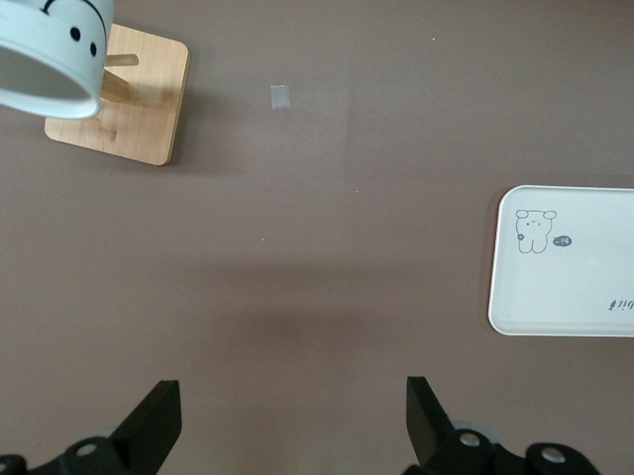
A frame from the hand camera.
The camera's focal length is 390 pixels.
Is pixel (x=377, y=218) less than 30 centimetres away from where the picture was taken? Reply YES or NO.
NO

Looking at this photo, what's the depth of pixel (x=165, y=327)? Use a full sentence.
From the viewpoint of this photo, pixel (x=165, y=327) is 54.7 centimetres away.

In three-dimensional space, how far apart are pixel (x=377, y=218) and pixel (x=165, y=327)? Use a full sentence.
As the crow flies, pixel (x=377, y=218) to pixel (x=165, y=327) is 33.9 centimetres.

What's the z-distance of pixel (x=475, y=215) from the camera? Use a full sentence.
The distance from the camera to pixel (x=475, y=215) comes out to 54.0 centimetres.

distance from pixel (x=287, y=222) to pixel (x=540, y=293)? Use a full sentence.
Going straight from pixel (x=287, y=222) to pixel (x=540, y=293) covers 38.2 centimetres.

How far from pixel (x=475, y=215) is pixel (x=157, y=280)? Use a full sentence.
The distance of pixel (x=157, y=280) from pixel (x=475, y=215) is about 45.8 centimetres.

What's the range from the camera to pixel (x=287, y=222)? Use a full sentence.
Pixel (x=287, y=222) appears at a camera distance of 53.1 centimetres.

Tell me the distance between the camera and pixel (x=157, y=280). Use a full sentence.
The depth at pixel (x=157, y=280) is 53.7 centimetres.

